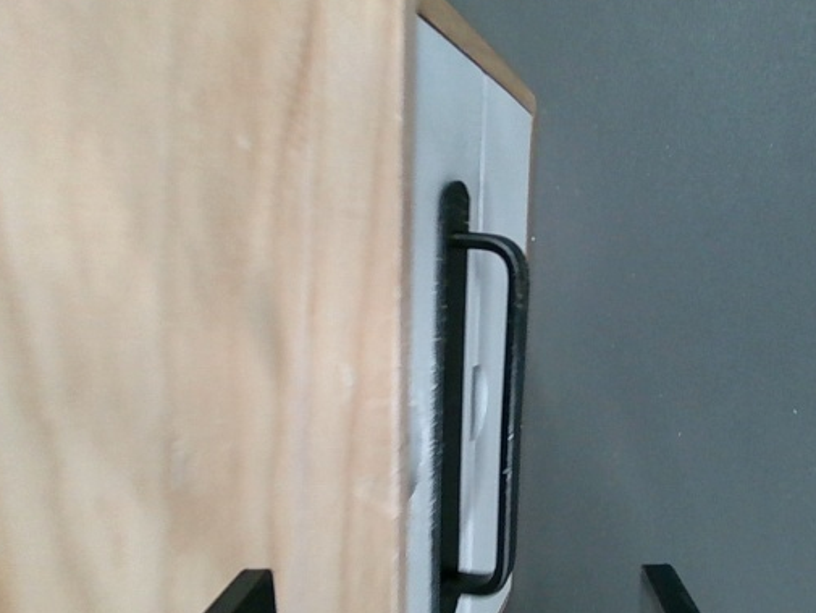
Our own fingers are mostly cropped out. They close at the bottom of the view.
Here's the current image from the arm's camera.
fingertips—the black bar handle at (x=511, y=414) distance, in inches? Digits only. Answer: 4.6
